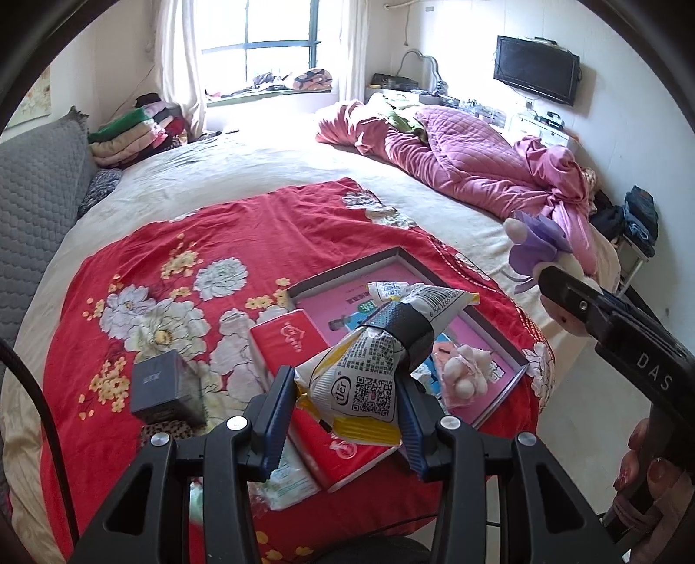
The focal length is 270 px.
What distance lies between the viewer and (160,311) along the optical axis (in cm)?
38.2

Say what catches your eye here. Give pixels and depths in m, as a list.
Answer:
- red floral cloth (207, 243): 0.518 m

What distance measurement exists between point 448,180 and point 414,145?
0.800 ft

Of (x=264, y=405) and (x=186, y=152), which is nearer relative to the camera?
(x=264, y=405)

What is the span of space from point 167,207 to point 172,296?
43.8 centimetres

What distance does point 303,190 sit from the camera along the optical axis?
674mm

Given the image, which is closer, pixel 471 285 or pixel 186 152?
pixel 471 285

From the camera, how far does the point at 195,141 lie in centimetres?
171.9

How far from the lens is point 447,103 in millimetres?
1973

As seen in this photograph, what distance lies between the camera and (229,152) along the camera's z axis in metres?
1.032

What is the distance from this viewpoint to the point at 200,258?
1.596 feet

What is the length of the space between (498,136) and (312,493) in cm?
125.6

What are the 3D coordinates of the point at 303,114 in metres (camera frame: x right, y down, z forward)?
(-0.458, -2.088, 2.376)

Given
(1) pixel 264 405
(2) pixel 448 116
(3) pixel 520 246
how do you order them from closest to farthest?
(1) pixel 264 405 < (3) pixel 520 246 < (2) pixel 448 116

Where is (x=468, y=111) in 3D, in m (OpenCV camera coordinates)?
(1.164, -1.810, 1.822)

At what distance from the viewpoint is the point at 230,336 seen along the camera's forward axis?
0.355 metres

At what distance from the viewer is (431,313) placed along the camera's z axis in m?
0.120

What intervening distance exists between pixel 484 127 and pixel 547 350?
0.962 metres
